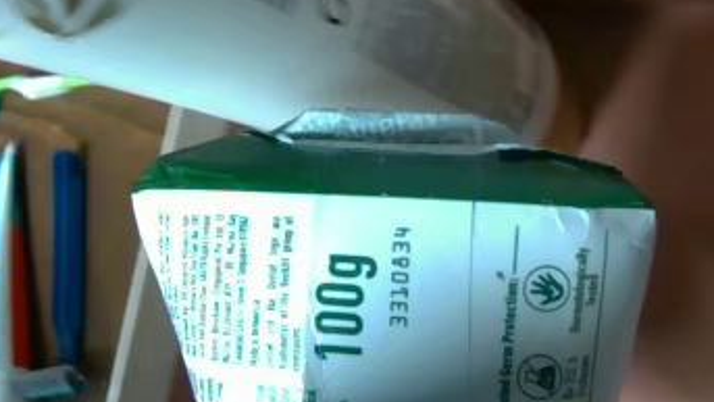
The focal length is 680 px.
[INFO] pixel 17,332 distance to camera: 0.320m.
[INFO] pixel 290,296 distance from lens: 0.070m.
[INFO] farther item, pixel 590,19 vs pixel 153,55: Pixel 590,19.
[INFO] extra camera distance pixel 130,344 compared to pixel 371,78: 0.022m.
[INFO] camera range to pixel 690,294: 0.161m.
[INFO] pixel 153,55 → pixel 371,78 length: 0.040m.
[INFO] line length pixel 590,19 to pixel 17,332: 0.280m.
